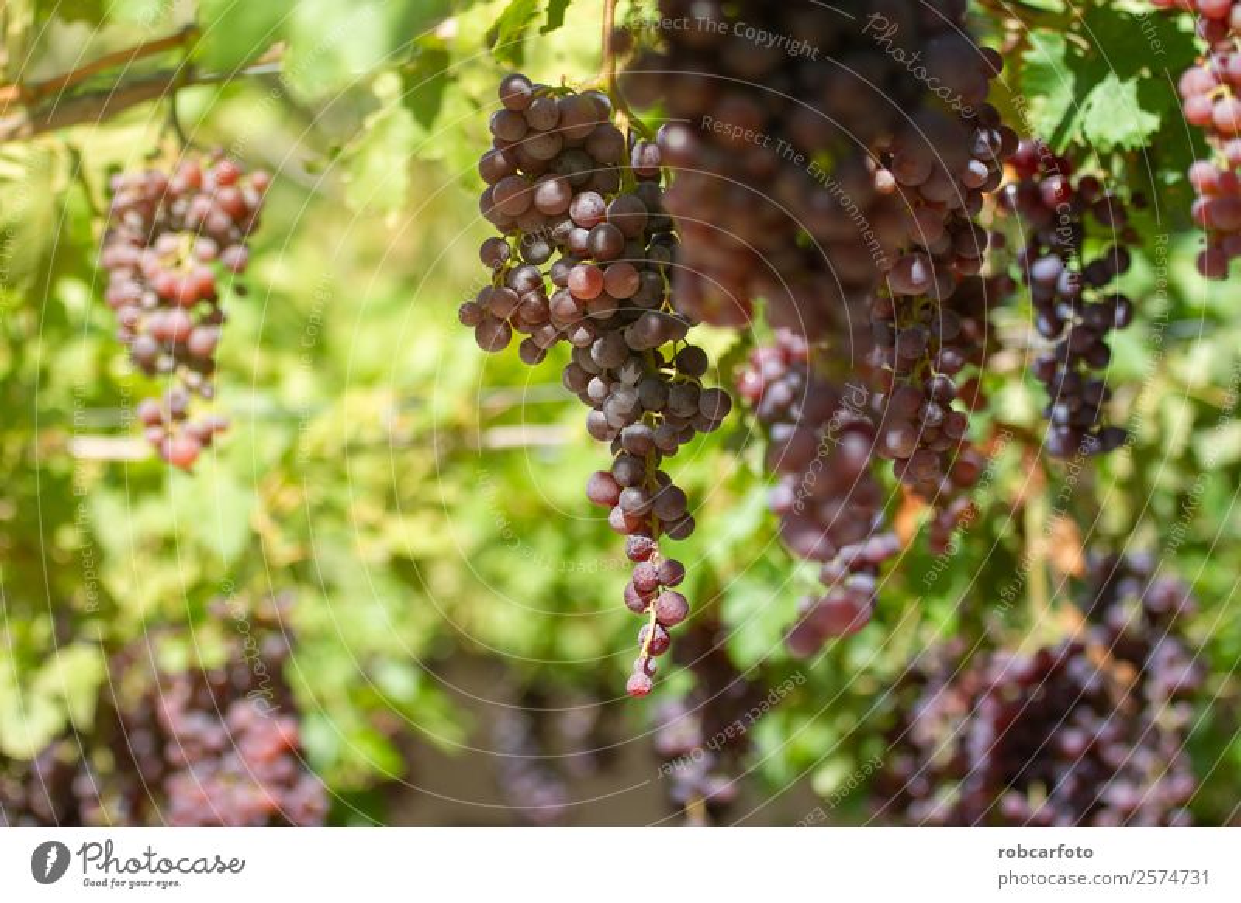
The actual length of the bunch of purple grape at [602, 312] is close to 26.0 centimetres.
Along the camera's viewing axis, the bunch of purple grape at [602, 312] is 76.6 centimetres out.
